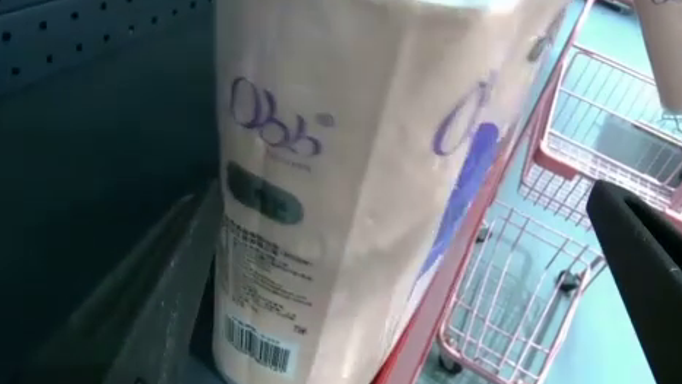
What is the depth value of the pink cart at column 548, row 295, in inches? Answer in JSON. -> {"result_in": 59.5}
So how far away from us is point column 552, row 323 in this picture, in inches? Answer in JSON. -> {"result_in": 56.7}
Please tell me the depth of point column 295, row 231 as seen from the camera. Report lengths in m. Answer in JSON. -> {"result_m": 0.132}
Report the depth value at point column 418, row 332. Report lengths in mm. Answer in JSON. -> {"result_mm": 263}
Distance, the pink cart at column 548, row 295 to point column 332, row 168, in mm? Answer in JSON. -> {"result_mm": 1596}
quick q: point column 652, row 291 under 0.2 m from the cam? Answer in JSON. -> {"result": true}
